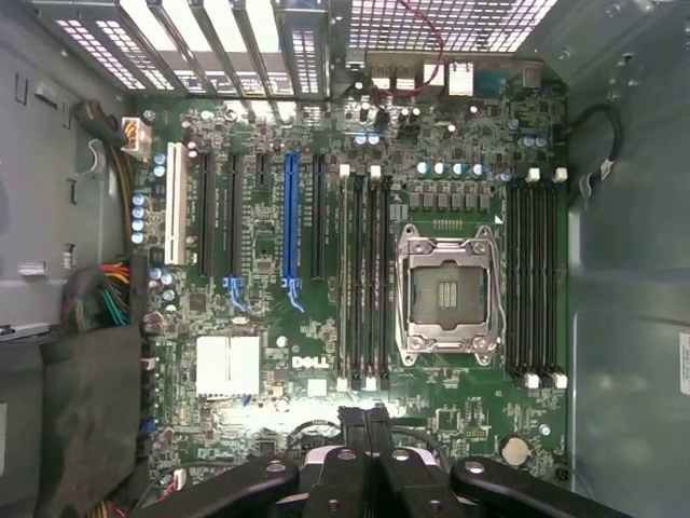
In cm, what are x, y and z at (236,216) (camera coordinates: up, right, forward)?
(3.4, -7.8, 30.8)

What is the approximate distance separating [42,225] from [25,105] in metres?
0.06

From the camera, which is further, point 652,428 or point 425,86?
point 425,86

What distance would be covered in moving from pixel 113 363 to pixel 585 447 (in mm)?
319

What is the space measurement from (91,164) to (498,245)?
28.5 cm

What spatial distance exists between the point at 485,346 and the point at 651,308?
10.8 cm

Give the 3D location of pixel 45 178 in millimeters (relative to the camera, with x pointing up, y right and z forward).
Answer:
(47, -163, 229)

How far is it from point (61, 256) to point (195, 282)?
0.09 metres

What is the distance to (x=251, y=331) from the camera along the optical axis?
31.1 cm

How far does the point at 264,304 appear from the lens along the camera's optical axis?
12.29 inches

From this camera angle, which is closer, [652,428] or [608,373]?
[652,428]

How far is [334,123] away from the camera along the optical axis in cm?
31.8

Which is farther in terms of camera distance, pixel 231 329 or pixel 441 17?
pixel 231 329

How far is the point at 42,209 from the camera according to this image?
0.743 ft

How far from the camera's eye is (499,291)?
312 millimetres

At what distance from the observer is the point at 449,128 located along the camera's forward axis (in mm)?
309

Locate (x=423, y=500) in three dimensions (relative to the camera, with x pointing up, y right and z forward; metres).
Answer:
(-0.044, 0.015, 0.079)

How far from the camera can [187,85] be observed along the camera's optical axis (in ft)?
0.98

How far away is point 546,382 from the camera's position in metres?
0.30

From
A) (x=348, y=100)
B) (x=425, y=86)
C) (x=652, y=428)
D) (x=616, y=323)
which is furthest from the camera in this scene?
(x=348, y=100)

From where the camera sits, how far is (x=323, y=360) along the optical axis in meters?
0.31

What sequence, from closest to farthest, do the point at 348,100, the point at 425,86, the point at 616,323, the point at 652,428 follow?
the point at 652,428, the point at 616,323, the point at 425,86, the point at 348,100

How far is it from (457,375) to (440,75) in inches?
8.45
